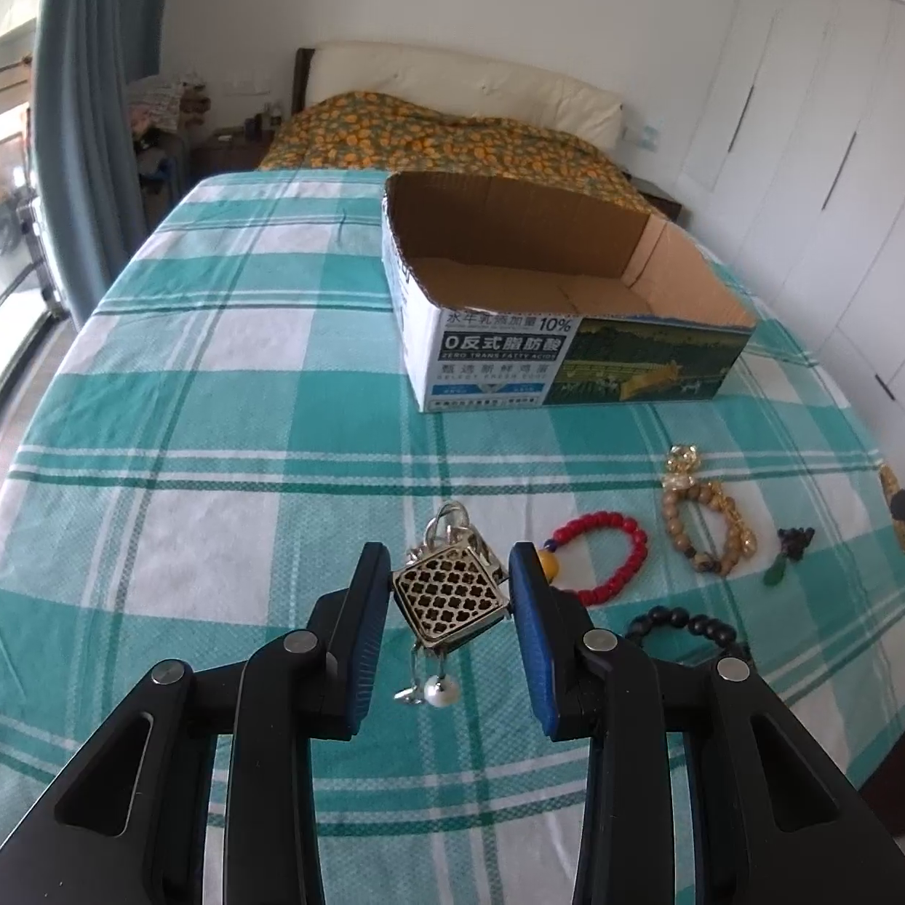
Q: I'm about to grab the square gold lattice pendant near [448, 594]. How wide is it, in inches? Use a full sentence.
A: Side to side, the width of the square gold lattice pendant near [448, 594] is about 1.0 inches.
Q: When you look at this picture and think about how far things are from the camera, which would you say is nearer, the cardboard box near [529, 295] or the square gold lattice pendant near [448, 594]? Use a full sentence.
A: Between the square gold lattice pendant near [448, 594] and the cardboard box near [529, 295], the nearer to the camera turns out to be the square gold lattice pendant.
